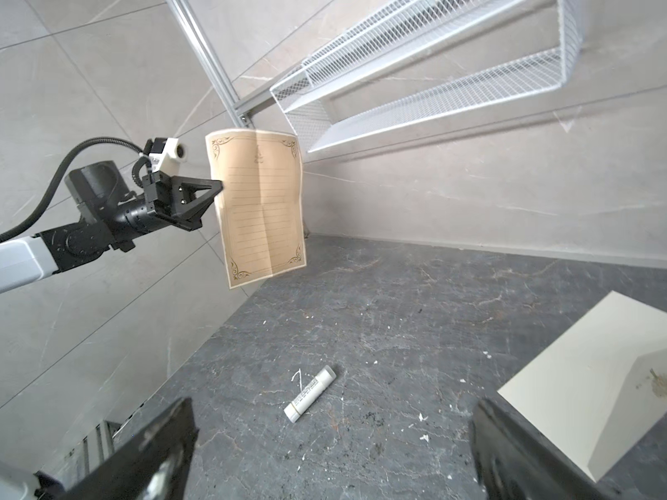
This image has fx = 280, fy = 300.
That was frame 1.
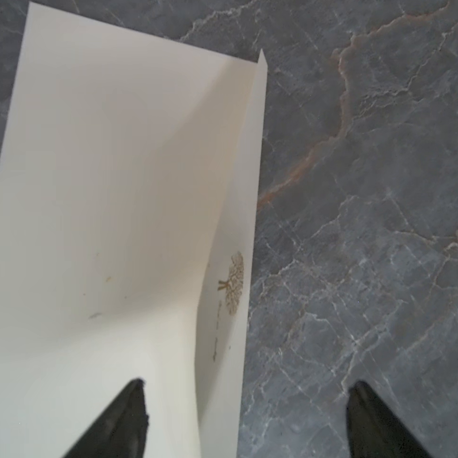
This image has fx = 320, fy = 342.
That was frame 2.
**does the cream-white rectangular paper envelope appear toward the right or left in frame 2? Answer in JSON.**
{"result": "left"}

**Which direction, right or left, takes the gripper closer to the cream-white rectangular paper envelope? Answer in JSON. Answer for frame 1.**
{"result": "right"}

